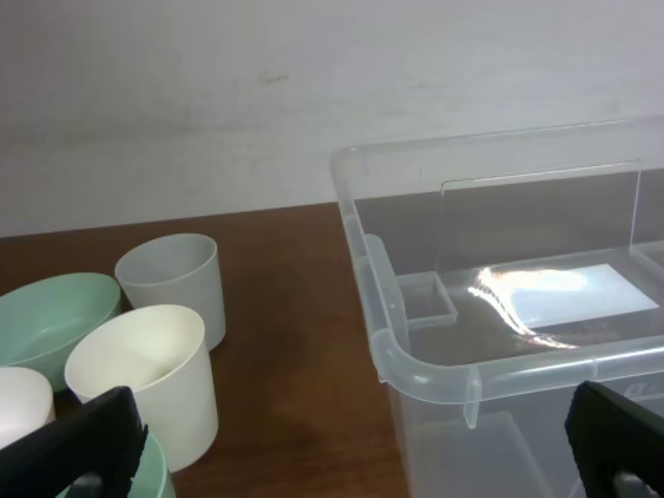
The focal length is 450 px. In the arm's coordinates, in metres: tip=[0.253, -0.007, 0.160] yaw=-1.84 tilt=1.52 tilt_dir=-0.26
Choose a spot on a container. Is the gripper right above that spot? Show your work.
Container: pixel (572, 260)
Where the gripper would land: below the picture
Offset right in the picture ≈ 0.201 m
Offset up in the picture ≈ 0.321 m
Picture right, in the arm's axes = (cos(yaw), sin(yaw)) = (cos(-1.84), sin(-1.84)) = (-0.266, -0.964)
Picture up, in the arm's axes = (-sin(yaw), cos(yaw)) = (0.964, -0.266)
Move = offset right × picture right + offset up × picture up = 0.201 × (-0.266, -0.964) + 0.321 × (0.964, -0.266) = (0.256, -0.279) m
Goal = tip + move = (0.253, -0.007) + (0.256, -0.279) = (0.509, -0.286) m
Length of the move = √(0.256² + (-0.279)²) = 0.379 m
Lined up (within 0.02 m)? 0.379 ≥ 0.02, so no
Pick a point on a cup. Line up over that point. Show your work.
Cup: pixel (187, 277)
Where the gripper would land: below the picture
Offset right in the picture ≈ -0.131 m
Offset up in the picture ≈ 0.208 m
Picture right, in the arm's axes = (cos(yaw), sin(yaw)) = (cos(-1.84), sin(-1.84)) = (-0.266, -0.964)
Picture up, in the arm's axes = (-sin(yaw), cos(yaw)) = (0.964, -0.266)
Move = offset right × picture right + offset up × picture up = -0.131 × (-0.266, -0.964) + 0.208 × (0.964, -0.266) = (0.235, 0.071) m
Goal = tip + move = (0.253, -0.007) + (0.235, 0.071) = (0.488, 0.064) m
Length of the move = √(0.235² + 0.071²) = 0.245 m
Lined up before the move (within 0.02 m)? 0.245 ≥ 0.02, so no
